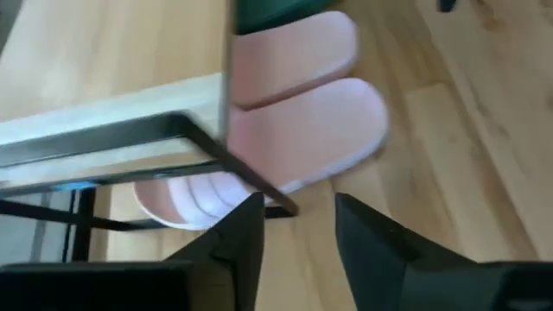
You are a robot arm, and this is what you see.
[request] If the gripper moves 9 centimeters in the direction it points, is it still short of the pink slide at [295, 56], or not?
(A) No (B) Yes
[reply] B
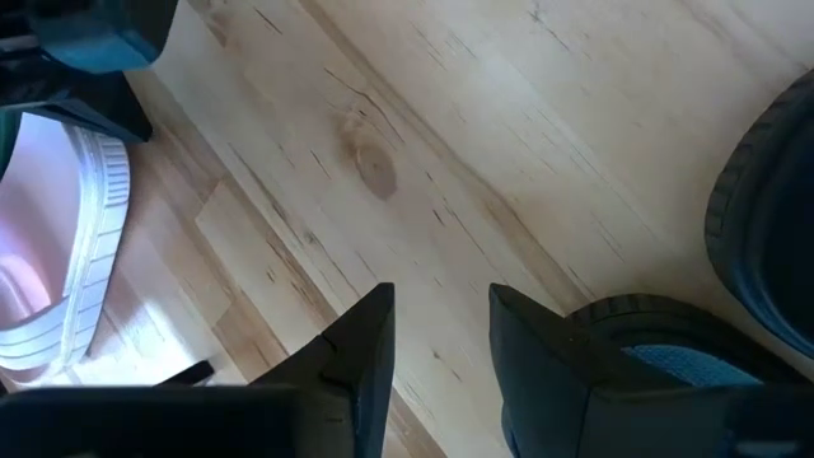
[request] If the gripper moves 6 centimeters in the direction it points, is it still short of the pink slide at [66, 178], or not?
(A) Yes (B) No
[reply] A
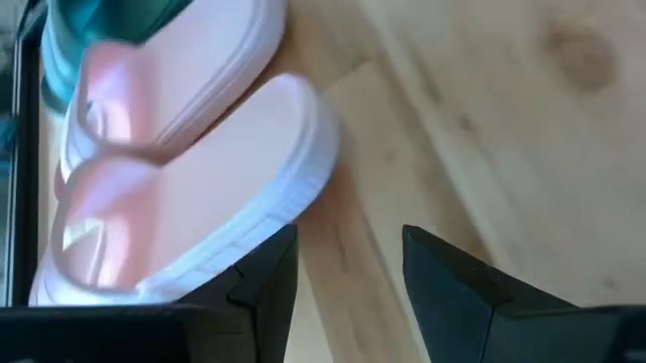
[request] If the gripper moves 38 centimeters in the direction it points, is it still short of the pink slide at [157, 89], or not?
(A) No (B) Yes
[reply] A
